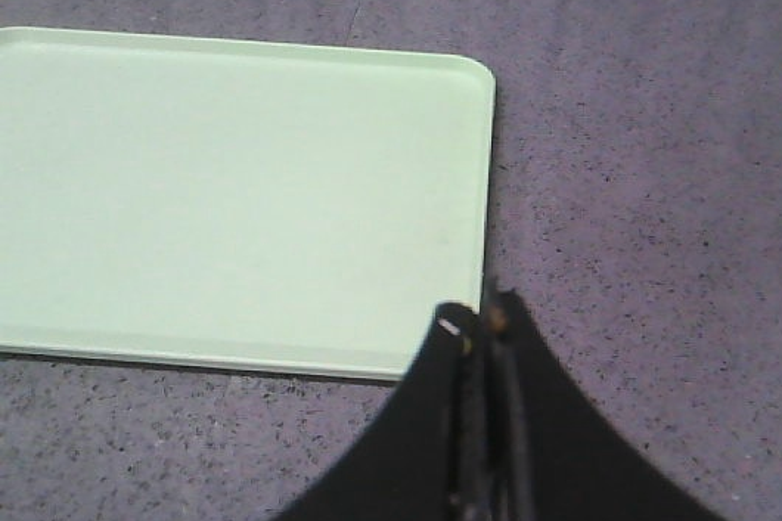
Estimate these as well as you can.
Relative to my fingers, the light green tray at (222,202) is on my left.
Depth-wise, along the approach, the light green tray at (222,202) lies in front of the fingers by 27.5 centimetres.
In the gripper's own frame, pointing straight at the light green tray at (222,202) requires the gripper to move down.
